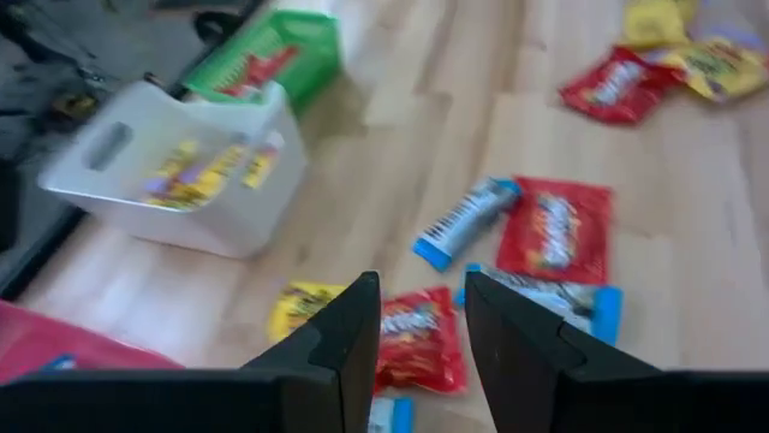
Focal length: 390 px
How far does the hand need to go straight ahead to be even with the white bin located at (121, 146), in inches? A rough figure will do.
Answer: 11 inches
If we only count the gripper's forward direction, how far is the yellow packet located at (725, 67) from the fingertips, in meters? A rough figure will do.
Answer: 0.23 meters
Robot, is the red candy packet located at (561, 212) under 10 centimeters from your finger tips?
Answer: nope
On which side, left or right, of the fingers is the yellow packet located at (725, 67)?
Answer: right
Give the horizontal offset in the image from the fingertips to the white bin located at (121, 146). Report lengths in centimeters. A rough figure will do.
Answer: 28 centimeters left
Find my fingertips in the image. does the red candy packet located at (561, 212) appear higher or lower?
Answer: higher
